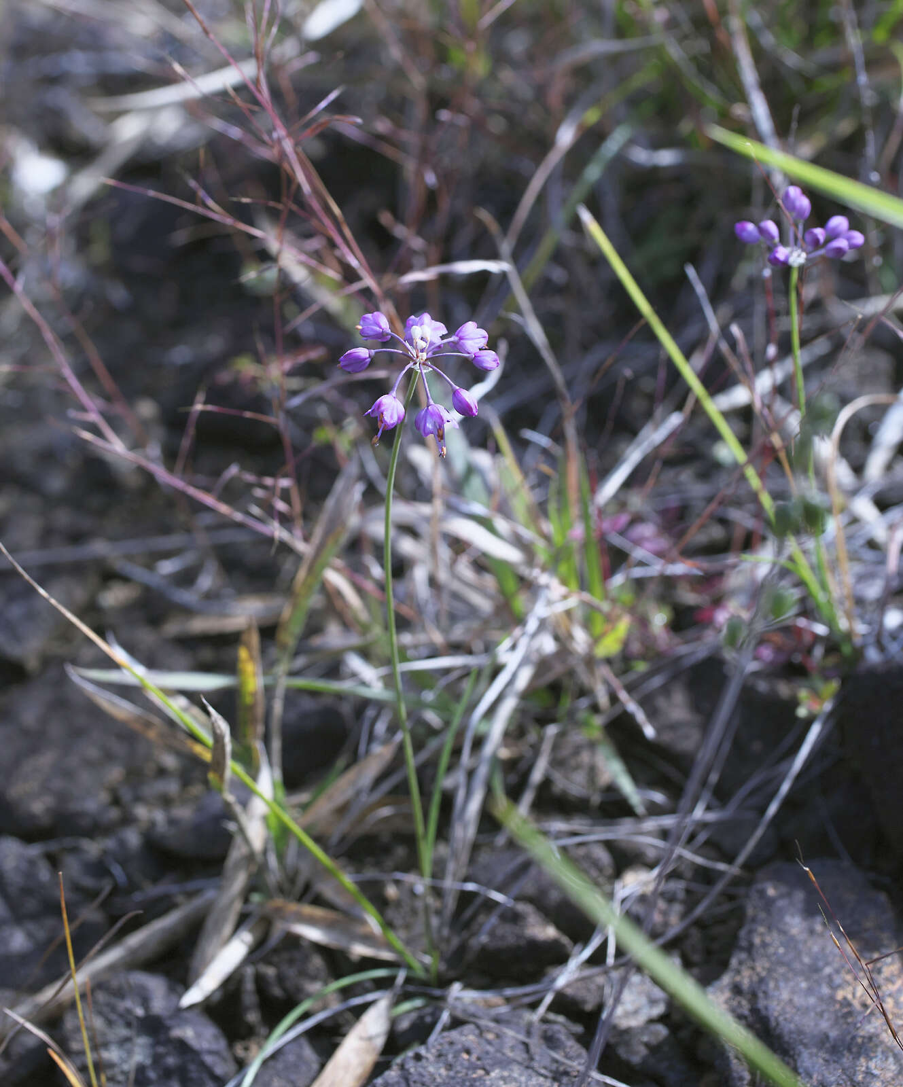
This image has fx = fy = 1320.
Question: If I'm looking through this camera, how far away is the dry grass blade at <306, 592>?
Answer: It's 30.1 centimeters away.

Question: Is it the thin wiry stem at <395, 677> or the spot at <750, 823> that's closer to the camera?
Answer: The nearer one is the thin wiry stem at <395, 677>.

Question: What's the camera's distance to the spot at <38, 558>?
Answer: Close to 36.6 centimeters.

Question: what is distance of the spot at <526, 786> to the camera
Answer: That's 29.6 centimeters.

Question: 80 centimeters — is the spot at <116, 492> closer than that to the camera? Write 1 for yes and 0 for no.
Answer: 1

